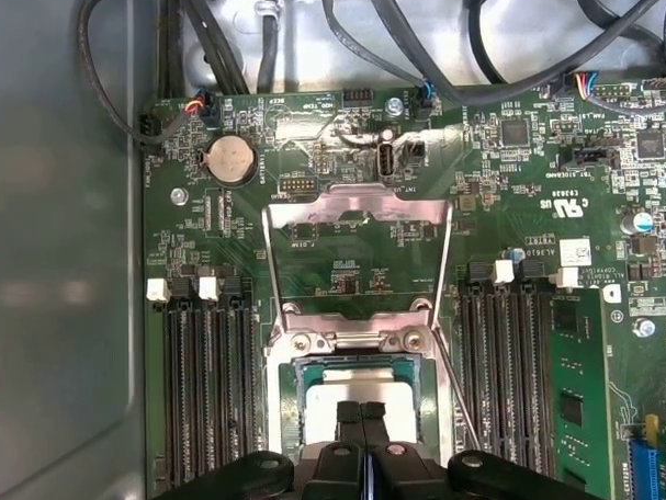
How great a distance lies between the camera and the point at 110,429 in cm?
16.1

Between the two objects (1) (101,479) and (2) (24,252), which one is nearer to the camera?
(2) (24,252)

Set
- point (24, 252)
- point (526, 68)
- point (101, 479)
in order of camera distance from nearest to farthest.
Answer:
point (24, 252) < point (101, 479) < point (526, 68)

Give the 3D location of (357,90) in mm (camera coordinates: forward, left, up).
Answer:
(190, -11, 70)

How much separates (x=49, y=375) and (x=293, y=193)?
0.357ft

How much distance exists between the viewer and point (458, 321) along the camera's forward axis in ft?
0.59

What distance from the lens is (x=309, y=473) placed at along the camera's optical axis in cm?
10.7

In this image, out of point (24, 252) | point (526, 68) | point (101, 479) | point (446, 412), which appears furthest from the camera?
point (526, 68)

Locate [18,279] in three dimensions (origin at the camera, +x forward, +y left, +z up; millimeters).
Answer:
(120, 87, -8)

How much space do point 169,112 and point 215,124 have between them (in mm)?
22

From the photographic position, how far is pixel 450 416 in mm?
178

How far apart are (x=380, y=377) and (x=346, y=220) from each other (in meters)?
0.07

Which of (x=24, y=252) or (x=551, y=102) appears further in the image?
(x=551, y=102)

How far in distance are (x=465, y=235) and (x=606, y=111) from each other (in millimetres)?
83

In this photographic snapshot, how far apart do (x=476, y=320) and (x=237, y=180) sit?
0.12 metres

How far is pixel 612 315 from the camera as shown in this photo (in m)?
0.18

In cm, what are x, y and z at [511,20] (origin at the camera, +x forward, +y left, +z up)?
(20.4, -8.5, 10.9)

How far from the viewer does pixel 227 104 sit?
0.629ft

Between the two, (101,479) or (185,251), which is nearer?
(101,479)

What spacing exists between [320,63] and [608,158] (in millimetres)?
133

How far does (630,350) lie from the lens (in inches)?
7.06

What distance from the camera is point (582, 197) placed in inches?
7.26

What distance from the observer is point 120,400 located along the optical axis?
169 millimetres
